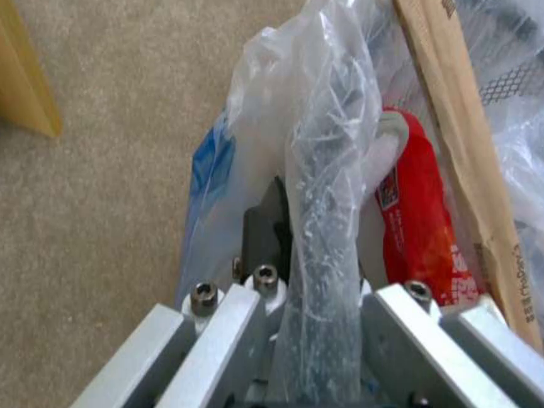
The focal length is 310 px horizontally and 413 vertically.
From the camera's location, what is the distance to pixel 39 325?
14.46 inches

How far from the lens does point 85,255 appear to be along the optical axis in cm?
40.9

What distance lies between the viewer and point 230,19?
0.64 meters

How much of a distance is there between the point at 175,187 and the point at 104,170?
107 millimetres

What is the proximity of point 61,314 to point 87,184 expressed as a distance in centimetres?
14.4

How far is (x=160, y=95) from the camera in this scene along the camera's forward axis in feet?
1.74

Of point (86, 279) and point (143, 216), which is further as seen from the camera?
point (143, 216)

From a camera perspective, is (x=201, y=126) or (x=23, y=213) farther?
(x=201, y=126)

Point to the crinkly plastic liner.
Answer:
[330,165]

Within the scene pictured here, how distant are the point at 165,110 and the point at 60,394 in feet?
1.12

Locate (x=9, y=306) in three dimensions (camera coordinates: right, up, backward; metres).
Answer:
(-0.325, -0.096, -0.366)

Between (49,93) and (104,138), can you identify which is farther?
(104,138)

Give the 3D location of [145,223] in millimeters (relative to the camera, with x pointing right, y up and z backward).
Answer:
(-187, -22, -445)

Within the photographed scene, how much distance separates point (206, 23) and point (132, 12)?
0.14 metres

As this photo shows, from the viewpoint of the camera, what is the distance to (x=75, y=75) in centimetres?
50.2

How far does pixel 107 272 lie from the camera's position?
0.41m

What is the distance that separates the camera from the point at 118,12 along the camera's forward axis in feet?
1.87

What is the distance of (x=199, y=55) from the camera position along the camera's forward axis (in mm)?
582
